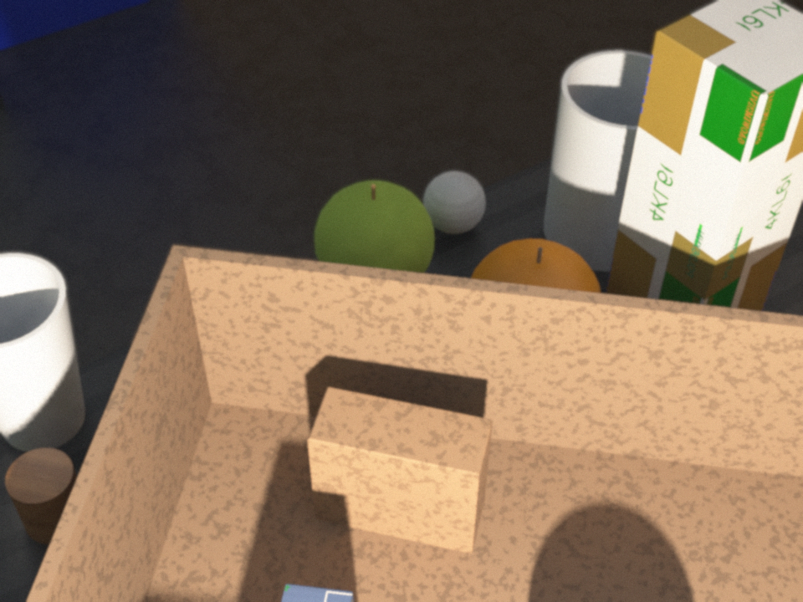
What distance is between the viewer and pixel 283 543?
1.918 ft

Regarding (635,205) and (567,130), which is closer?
(635,205)

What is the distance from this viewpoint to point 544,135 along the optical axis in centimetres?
200.9

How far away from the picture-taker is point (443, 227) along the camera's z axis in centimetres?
72.5

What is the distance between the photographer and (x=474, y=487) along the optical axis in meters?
0.54

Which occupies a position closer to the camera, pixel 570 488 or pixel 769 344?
pixel 769 344

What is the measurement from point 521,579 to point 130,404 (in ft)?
0.70

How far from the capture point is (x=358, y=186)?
679 millimetres

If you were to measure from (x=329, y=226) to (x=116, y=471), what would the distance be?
22.1 cm

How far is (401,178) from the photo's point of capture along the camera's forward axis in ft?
6.33

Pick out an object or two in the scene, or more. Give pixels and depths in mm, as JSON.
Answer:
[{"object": "cup", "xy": [37, 357], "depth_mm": 565}, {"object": "box", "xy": [715, 159], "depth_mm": 547}]

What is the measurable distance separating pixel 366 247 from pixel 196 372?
122mm

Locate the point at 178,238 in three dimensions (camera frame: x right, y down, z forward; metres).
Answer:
(-0.358, -0.100, 1.832)

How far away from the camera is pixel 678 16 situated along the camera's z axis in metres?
2.26

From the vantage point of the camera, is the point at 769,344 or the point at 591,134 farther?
the point at 591,134

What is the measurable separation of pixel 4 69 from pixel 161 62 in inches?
11.42

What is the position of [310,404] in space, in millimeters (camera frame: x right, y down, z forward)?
(-50, 57, 632)

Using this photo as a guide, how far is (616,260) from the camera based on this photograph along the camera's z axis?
25.59 inches
